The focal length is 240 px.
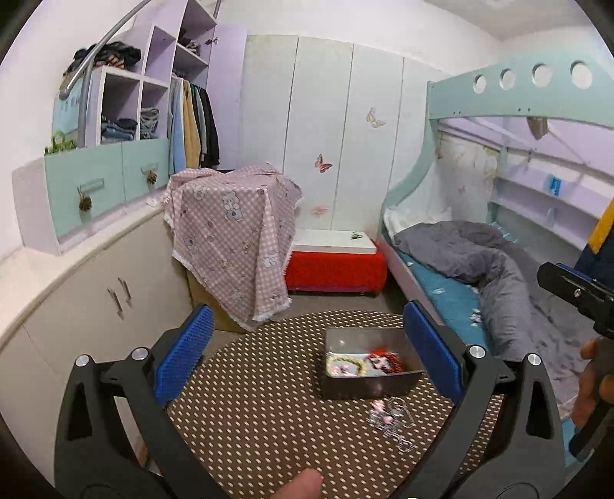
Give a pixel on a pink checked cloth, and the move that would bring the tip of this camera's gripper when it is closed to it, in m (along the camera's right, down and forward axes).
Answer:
[234, 238], offset (-0.319, -0.030, 0.864)

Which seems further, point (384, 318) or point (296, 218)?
point (296, 218)

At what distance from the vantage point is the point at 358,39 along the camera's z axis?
4.044ft

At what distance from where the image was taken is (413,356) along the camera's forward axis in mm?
305

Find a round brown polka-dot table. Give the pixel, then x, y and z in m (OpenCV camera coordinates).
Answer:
(269, 415), at (-0.052, 0.238, 0.249)

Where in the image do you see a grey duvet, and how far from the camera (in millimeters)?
(480, 261), 981 millimeters

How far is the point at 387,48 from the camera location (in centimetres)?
125.8

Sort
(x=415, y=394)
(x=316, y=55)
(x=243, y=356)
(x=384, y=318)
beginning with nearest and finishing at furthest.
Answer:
(x=415, y=394) < (x=243, y=356) < (x=384, y=318) < (x=316, y=55)

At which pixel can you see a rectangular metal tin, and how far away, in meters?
(368, 386), 0.262 meters

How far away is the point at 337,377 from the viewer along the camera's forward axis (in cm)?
25.4

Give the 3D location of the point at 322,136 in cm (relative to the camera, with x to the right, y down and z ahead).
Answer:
(9.7, -69.0, 152.8)

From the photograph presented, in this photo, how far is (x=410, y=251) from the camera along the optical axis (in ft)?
4.432

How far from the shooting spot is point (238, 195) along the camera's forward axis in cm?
94.1

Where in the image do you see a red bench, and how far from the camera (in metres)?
(336, 265), 1.508 metres

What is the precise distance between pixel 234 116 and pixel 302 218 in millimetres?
880

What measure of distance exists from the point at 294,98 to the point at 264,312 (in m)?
1.343

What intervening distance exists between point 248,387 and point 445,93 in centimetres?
176.8

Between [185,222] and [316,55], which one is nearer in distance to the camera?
[185,222]

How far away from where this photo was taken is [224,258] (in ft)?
3.351

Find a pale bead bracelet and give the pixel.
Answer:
(342, 365)

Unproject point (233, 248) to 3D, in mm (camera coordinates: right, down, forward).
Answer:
(-327, 49, 1007)

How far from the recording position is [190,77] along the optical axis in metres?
1.194

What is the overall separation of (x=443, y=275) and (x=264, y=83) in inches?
64.85
